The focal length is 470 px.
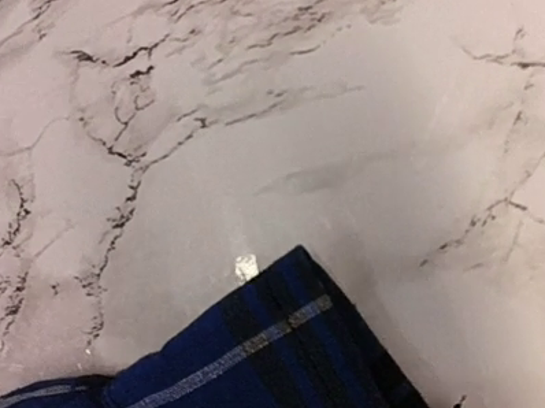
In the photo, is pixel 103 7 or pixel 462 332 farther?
pixel 103 7

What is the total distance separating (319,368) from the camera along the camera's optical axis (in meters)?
0.09

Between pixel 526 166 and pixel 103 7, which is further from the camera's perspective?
pixel 103 7

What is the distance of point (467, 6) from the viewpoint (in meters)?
0.11

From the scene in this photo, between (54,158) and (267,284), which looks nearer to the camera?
(267,284)

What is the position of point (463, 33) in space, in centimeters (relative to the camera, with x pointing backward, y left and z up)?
(-11.3, -5.0, 4.6)

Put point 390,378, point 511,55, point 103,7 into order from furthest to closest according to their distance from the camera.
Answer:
point 103,7
point 511,55
point 390,378

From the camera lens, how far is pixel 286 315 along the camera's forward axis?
92 millimetres

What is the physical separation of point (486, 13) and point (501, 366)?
0.09m

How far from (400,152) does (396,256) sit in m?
0.03

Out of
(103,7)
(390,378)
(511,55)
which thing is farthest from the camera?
(103,7)

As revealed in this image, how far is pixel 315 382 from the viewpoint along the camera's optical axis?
0.09 meters

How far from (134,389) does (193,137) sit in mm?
61

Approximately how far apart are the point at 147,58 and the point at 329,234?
2.72 inches

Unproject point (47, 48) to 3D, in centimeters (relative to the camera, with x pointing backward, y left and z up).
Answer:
(-13.0, 7.0, 4.8)

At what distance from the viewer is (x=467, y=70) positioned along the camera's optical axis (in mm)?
110

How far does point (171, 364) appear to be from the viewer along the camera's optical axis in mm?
93

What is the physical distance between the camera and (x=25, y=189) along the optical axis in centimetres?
12.1

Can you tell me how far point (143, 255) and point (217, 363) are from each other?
35mm

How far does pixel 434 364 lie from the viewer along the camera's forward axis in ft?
0.32

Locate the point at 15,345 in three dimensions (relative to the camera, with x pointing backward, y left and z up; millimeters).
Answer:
(-112, 70, -38)

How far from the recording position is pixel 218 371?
9.1 centimetres
